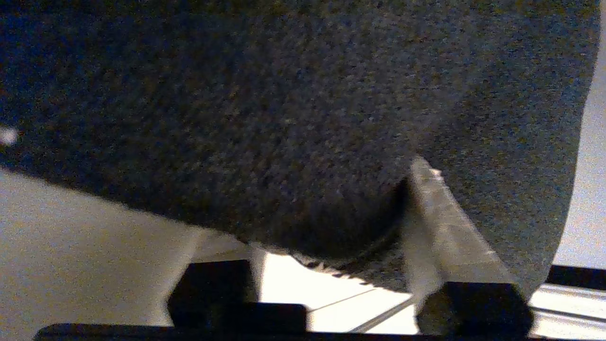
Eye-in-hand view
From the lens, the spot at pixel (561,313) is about 0.409 m away.
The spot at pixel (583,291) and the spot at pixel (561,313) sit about 0.042 m from each other.
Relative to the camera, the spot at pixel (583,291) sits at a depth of 0.411 m.
